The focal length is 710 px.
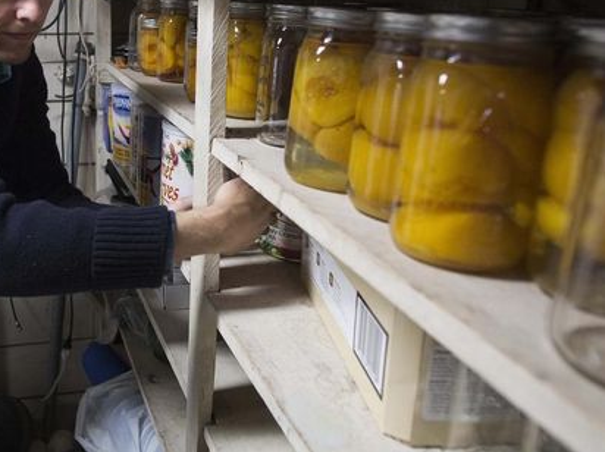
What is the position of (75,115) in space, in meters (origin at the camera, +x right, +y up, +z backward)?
(-0.79, 0.39, -2.44)

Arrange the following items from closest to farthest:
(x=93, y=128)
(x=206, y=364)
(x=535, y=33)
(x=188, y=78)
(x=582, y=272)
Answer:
(x=582, y=272) → (x=535, y=33) → (x=206, y=364) → (x=188, y=78) → (x=93, y=128)

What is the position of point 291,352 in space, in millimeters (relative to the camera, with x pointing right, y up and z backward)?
(-14, -156, -873)

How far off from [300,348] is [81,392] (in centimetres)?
215

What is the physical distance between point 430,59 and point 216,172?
1.71 feet

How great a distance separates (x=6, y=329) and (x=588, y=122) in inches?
101

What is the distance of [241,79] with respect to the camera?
1.05m

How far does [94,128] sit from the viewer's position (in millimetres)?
2484

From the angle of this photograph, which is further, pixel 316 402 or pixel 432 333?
pixel 316 402

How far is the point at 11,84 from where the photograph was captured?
60.1 inches

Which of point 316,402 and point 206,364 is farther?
point 206,364

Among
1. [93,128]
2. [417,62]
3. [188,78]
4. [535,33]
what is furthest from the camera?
[93,128]

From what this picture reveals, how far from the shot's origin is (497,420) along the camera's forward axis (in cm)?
68

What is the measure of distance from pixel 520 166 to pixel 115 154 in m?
1.46

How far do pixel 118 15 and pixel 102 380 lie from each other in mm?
1130

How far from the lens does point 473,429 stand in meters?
0.68

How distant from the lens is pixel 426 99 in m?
0.52

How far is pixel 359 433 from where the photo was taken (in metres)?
0.71

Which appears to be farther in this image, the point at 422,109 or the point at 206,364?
the point at 206,364

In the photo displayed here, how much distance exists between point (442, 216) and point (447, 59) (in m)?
0.11

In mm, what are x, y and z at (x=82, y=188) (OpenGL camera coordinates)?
(-822, 140, -2634)

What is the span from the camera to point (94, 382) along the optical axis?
222 cm

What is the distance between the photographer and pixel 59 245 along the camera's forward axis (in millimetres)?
928
